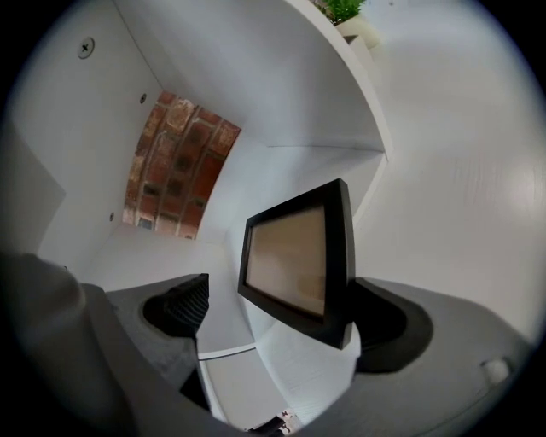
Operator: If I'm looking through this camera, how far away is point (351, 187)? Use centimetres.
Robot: 10.5
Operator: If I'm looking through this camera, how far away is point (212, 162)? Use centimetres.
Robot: 28.9
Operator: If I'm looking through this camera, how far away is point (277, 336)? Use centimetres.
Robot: 12.4
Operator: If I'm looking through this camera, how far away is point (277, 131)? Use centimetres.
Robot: 16.5
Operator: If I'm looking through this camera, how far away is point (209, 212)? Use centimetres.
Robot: 26.2
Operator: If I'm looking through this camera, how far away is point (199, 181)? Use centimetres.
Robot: 29.3
